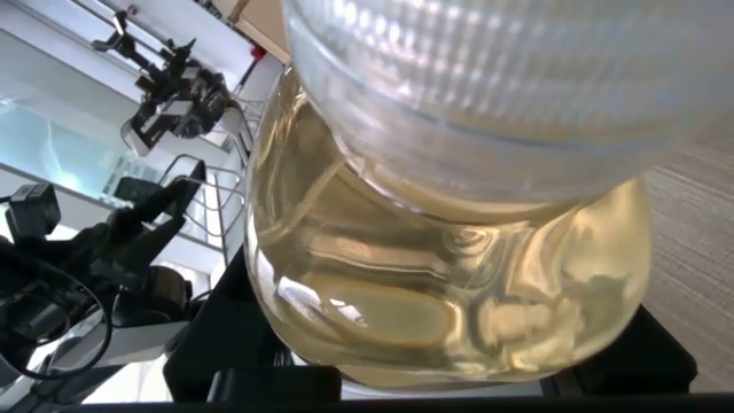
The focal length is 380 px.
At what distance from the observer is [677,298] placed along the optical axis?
10.19 inches

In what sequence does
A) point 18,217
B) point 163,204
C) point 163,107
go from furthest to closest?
point 163,107 > point 163,204 > point 18,217

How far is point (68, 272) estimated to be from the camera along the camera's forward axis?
1.274 feet

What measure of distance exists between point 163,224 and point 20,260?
13.4 cm

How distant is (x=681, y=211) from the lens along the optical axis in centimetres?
28.2

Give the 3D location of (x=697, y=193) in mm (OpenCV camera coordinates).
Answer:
(248, -9, 281)

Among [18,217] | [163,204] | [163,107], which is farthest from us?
[163,107]

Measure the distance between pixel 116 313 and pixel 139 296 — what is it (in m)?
0.028

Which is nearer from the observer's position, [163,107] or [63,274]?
[63,274]

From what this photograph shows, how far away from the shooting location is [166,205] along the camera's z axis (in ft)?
1.575

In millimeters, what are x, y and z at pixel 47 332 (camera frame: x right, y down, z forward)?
(-334, 133, 392)

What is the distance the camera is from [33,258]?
1.255 feet

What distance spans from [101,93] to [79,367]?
3.507 metres

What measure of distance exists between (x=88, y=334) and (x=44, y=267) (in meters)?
0.087

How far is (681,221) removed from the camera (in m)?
0.279

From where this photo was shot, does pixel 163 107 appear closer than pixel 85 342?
No

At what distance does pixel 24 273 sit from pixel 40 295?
0.087 ft

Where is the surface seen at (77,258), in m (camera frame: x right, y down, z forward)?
(-0.303, 0.056, 0.393)

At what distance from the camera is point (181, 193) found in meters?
0.495

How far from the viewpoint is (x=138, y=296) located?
419 mm

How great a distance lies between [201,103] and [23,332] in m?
1.818

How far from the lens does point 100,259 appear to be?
38.3cm
